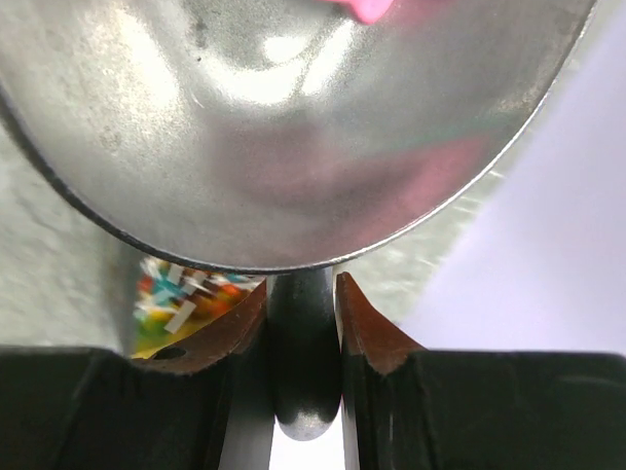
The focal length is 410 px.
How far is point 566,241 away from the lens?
51.2cm

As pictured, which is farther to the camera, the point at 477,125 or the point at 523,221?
the point at 523,221

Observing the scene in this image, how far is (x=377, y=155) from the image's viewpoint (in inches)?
3.24

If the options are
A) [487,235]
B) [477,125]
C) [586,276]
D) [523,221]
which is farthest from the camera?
[487,235]

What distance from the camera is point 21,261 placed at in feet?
0.800

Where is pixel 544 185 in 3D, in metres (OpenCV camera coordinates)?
(0.309, -0.066, 0.527)

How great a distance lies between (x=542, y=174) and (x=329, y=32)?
536 millimetres

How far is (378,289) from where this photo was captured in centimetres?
58.3

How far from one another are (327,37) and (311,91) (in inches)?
0.46

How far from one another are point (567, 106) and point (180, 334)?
0.513 m

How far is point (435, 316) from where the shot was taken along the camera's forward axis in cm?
69.4

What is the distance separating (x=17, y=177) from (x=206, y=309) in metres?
0.178

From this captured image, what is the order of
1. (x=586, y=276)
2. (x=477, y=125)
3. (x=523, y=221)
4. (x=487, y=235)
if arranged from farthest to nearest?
(x=487, y=235)
(x=523, y=221)
(x=586, y=276)
(x=477, y=125)

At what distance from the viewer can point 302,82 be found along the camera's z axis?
0.088 m

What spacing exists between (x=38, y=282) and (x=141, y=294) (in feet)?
0.204

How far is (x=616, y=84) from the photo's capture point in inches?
17.35

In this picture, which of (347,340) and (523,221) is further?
(523,221)

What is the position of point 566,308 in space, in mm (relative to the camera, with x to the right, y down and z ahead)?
(336, 97, 522)

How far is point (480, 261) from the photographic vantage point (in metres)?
0.616

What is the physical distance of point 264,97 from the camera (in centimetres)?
8.8

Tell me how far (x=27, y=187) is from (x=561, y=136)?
556 mm

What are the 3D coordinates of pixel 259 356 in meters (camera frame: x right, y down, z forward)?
(-0.010, 0.022, 0.073)
